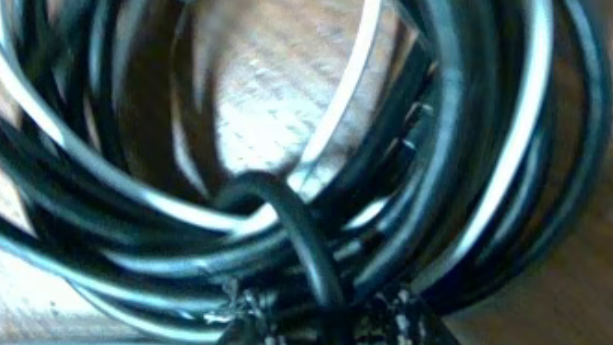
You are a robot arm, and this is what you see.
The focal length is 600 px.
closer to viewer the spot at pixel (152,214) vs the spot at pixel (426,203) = spot at pixel (426,203)
